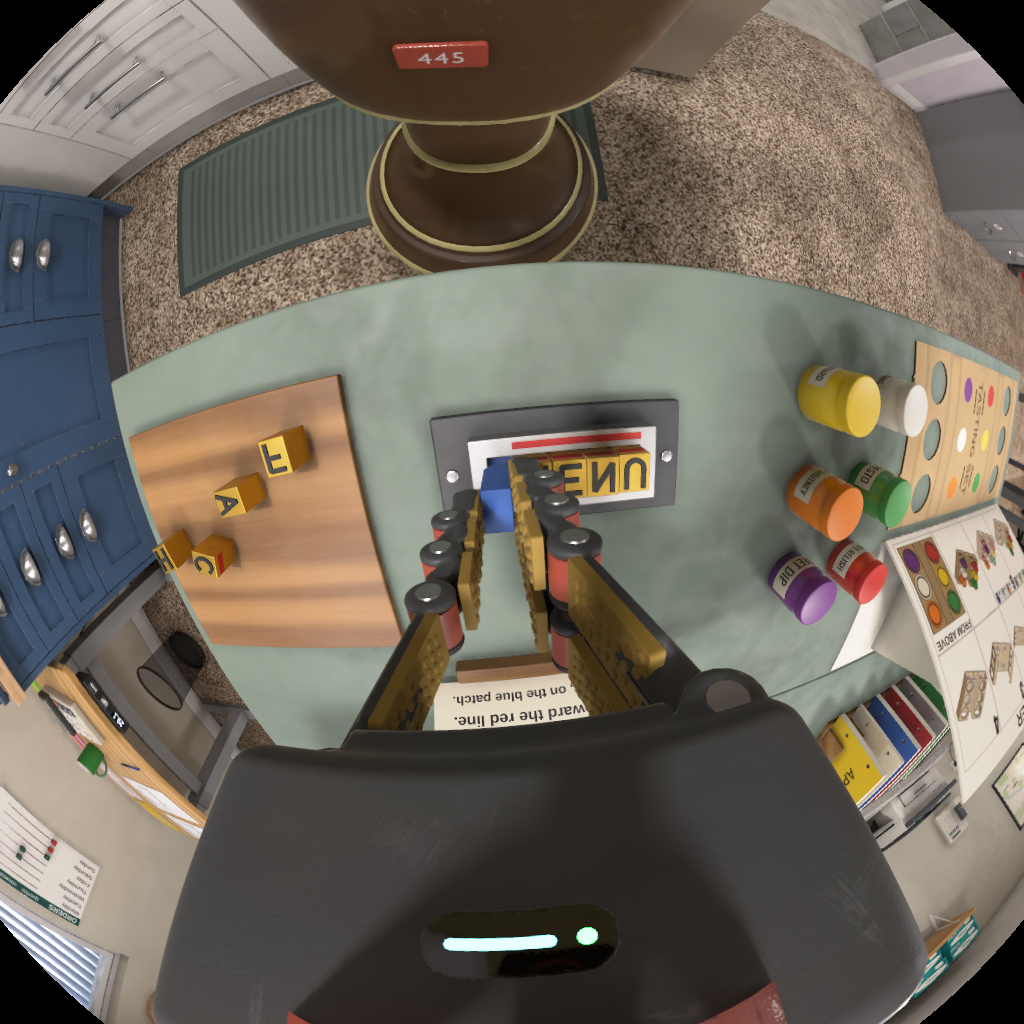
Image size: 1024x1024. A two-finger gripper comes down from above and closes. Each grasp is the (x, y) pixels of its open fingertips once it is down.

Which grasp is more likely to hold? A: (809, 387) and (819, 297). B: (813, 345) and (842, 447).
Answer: B

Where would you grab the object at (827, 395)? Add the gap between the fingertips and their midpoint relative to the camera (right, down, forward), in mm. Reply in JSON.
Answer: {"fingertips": [[825, 440], [838, 354]], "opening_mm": 63, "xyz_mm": [226, -80, 205]}

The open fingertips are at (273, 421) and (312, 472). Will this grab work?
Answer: Yes

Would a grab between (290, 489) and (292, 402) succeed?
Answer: Yes

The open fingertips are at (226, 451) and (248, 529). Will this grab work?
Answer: Yes

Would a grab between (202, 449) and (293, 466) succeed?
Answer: No

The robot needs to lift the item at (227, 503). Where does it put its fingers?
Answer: [[235, 440], [259, 536]]

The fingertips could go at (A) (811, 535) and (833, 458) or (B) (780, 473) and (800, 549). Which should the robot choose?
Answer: A

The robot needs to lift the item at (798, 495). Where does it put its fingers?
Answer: [[801, 534], [836, 461]]

